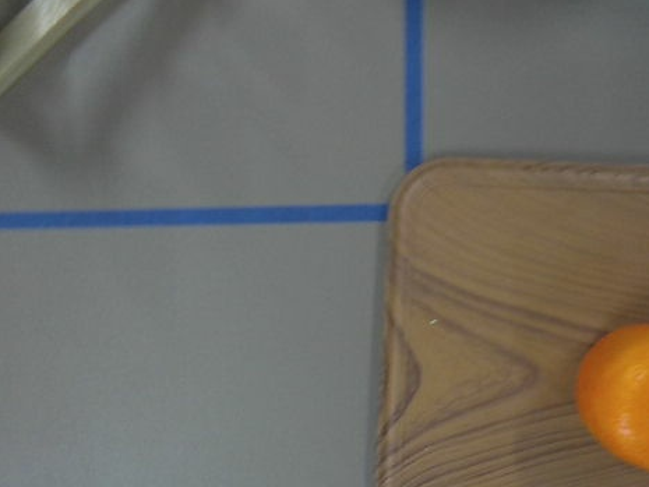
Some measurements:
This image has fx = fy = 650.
In this image, the depth of pixel (429, 423) is roughly 36.2 centimeters.
In this image, the depth of pixel (225, 475) is roughly 38.6 centimeters.
The scene depth at pixel (557, 177) is 34.7 centimeters.
Measured from the camera, pixel (57, 356) is 39.5 centimeters away.
Pixel (557, 177) and pixel (479, 410) sit about 13.6 centimeters from each other.
Along the camera's viewing axis, pixel (406, 25) is 36.2 centimeters out.
From the viewpoint of this photo, pixel (479, 410) is 35.8 centimeters away.
Looking through the camera, pixel (360, 290) is about 37.2 centimeters away.
